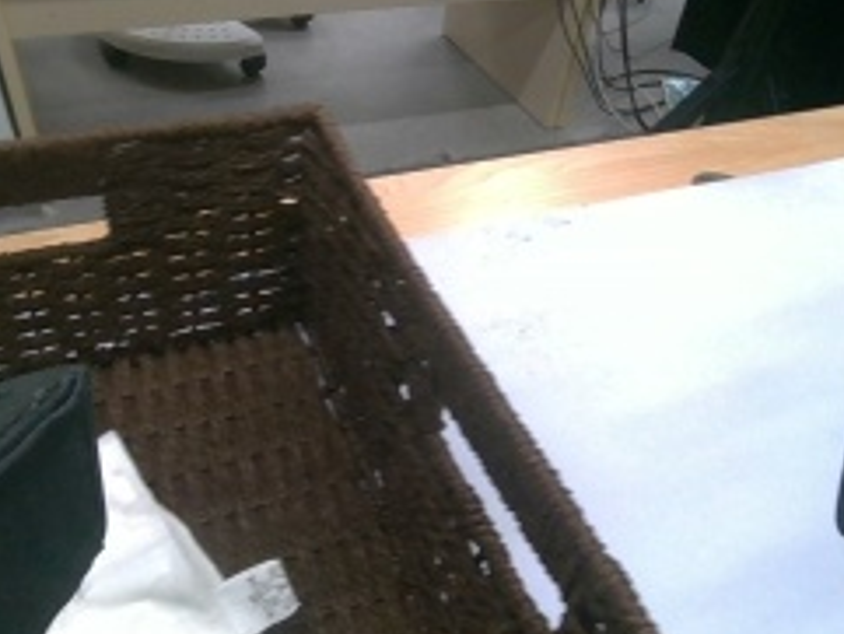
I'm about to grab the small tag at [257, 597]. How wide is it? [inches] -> About 0.9 in.
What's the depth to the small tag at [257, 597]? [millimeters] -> It's roughly 264 mm from the lens.
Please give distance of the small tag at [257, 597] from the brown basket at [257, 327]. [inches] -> 6.1 in
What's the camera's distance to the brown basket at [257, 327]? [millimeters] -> I'd estimate 383 mm.
